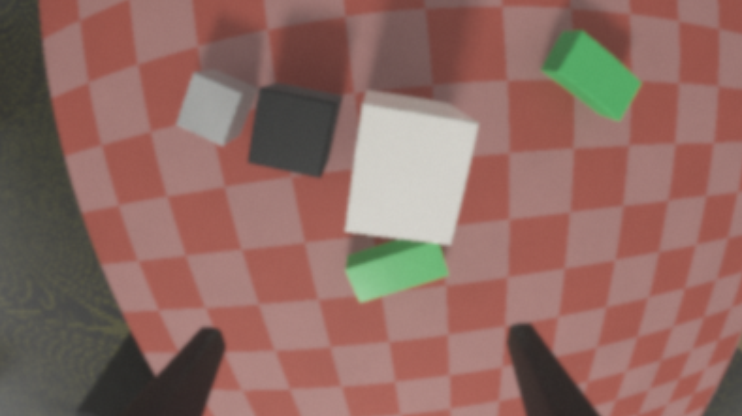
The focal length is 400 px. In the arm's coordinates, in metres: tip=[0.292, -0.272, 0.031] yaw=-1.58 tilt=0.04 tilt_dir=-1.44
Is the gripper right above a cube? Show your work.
Cube: at (294, 128)
Going straight down, the gripper lands at: (367, 205)
Offset right in the picture ≈ -0.039 m
Offset up in the picture ≈ 0.033 m
Picture right, in the arm's axes = (cos(yaw), sin(yaw)) = (cos(-1.58), sin(-1.58)) = (-0.009, -1.000)
Picture up, in the arm's axes = (-sin(yaw), cos(yaw)) = (1.000, -0.009)
Move = offset right * picture right + offset up * picture up = -0.039 * (-0.009, -1.000) + 0.033 * (1.000, -0.009) = (0.033, 0.039) m
Target = tip + move = (0.292, -0.272) + (0.033, 0.039) = (0.325, -0.233) m
Distance to move = sqrt(0.033^2 + 0.039^2) = 0.051 m
Lined up (within 0.02 m)? 0.051 >= 0.02, so no
